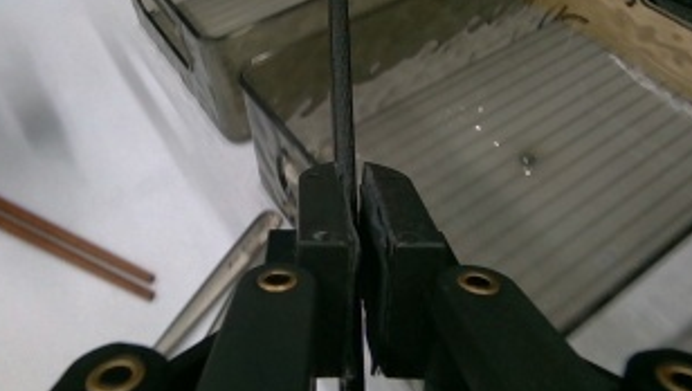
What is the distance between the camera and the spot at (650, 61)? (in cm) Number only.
31.6
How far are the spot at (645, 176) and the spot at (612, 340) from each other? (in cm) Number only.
10.0
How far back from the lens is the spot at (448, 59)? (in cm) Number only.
30.1
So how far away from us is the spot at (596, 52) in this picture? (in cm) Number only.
32.7
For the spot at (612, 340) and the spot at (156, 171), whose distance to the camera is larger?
spot at (156, 171)
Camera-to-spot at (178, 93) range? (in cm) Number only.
30.2
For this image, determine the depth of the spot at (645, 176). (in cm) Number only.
27.3
